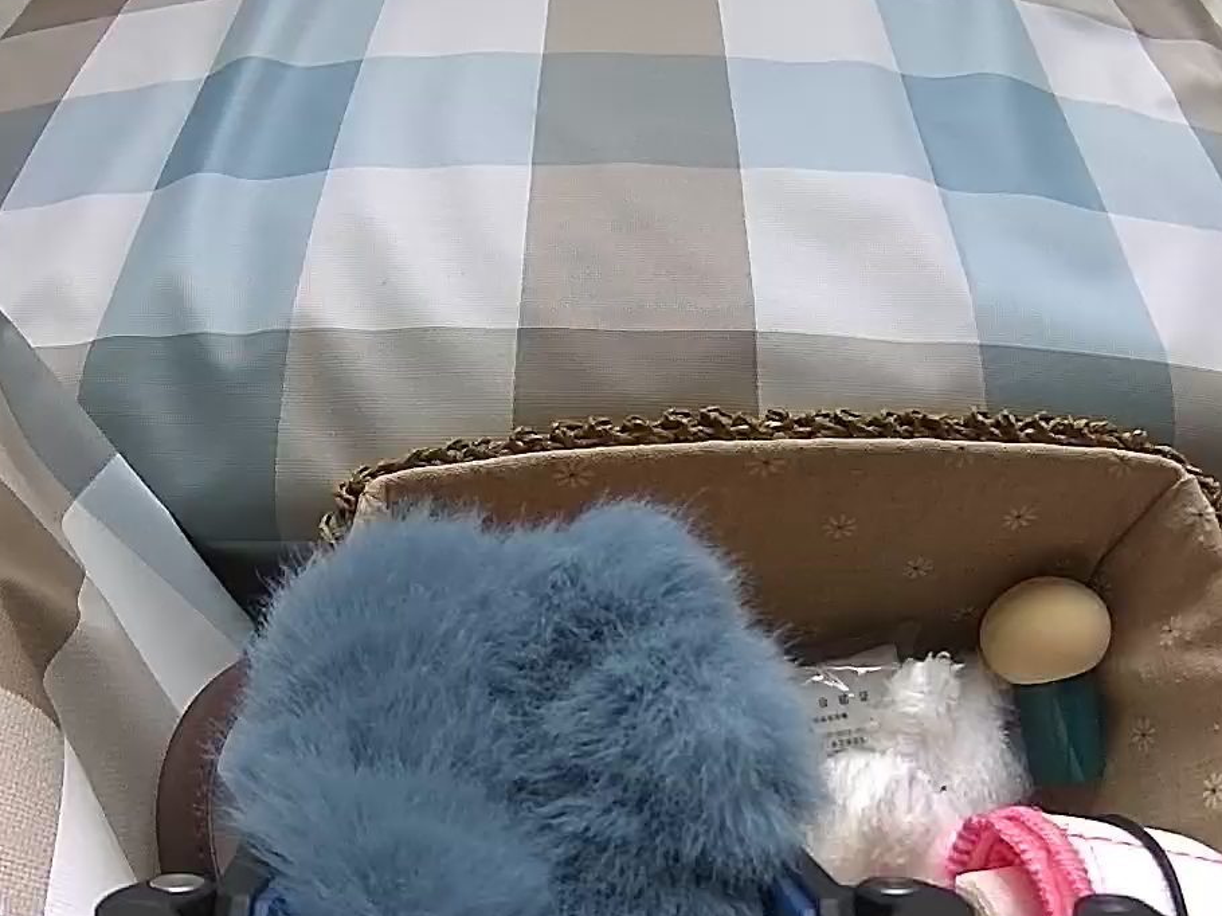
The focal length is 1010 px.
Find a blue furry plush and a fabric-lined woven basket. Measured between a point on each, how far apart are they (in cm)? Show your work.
Blue furry plush: pixel (527, 787), depth ≈ 11.6 cm
Fabric-lined woven basket: pixel (1198, 696), depth ≈ 21.8 cm
Gap in the image plane ≈ 17.3 cm
Depth gap = 21.8 - 11.6 = 10.2 cm
Straight-line distance = sqrt(gap in the image plane^2 + depth gap^2) = sqrt(17.3^2 + 10.2^2) = 20.1 cm
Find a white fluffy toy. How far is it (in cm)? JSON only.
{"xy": [923, 762], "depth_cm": 22.9}
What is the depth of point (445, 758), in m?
0.12
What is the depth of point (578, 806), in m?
0.12
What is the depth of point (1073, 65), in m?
0.30
